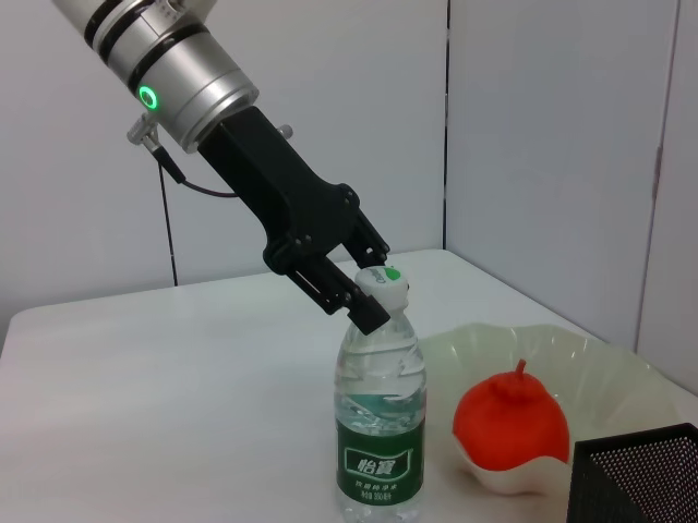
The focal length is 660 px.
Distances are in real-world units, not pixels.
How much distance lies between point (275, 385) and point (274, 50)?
43.9 centimetres

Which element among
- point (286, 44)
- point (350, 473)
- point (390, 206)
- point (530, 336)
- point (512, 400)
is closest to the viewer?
point (350, 473)

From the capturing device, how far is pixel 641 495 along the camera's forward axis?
1.213 ft

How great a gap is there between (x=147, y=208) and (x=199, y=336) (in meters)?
0.209

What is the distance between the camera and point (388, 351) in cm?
40.5

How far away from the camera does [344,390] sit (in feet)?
1.360

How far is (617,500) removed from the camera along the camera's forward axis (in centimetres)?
31.3

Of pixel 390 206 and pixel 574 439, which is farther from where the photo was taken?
pixel 390 206

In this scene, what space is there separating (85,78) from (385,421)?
0.591 metres

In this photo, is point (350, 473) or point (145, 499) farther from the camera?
point (145, 499)

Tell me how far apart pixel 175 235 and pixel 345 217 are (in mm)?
548

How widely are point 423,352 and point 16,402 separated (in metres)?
0.378

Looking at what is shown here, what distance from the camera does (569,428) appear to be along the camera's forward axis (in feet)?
1.786

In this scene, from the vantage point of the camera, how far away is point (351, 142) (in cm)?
91.3

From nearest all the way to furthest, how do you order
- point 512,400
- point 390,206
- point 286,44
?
point 512,400
point 286,44
point 390,206

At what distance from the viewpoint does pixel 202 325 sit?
2.521 ft

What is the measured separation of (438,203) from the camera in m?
0.990

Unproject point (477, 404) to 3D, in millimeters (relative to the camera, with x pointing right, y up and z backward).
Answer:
(89, -105, -488)

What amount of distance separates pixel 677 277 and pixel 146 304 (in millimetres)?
600

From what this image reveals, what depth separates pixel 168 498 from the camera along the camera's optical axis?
0.484 m

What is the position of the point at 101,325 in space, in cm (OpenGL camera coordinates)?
(-29.6, -7.2, -77.5)

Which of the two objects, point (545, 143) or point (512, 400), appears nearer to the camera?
point (512, 400)

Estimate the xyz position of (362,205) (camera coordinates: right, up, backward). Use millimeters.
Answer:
(9, 84, -950)
